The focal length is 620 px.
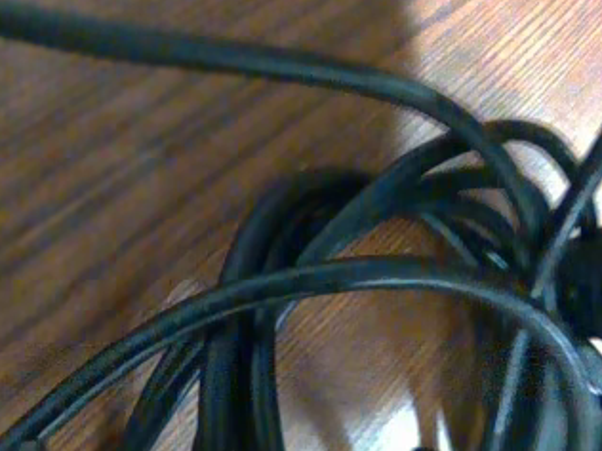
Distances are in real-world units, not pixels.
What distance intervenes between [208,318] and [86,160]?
43 millimetres

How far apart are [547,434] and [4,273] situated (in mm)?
144

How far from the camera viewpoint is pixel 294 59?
0.159 m

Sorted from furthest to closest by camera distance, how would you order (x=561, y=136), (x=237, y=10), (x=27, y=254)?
(x=561, y=136) > (x=237, y=10) > (x=27, y=254)

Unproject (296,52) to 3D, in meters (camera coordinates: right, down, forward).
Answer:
(-0.002, -0.044, 0.161)

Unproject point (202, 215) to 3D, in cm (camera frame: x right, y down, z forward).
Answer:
(-2.3, -0.2, 14.1)

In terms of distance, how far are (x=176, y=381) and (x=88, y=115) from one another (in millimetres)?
59

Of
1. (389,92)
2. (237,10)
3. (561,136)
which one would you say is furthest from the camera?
(561,136)

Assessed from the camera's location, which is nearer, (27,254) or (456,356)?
(27,254)

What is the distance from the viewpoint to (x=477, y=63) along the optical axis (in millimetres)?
201

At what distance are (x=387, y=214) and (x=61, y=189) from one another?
0.080 metres

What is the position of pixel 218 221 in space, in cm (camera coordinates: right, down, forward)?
(-1.9, -0.1, 14.3)

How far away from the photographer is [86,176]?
12.7 centimetres

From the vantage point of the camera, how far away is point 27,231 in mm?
119

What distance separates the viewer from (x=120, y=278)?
128 millimetres

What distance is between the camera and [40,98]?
0.406ft

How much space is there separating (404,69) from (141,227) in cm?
9.3

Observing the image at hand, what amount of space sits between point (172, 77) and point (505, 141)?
10.9 centimetres

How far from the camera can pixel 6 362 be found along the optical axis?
113mm

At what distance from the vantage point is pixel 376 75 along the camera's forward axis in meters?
0.173

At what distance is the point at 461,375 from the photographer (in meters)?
0.180

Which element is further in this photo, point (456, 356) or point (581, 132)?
point (581, 132)
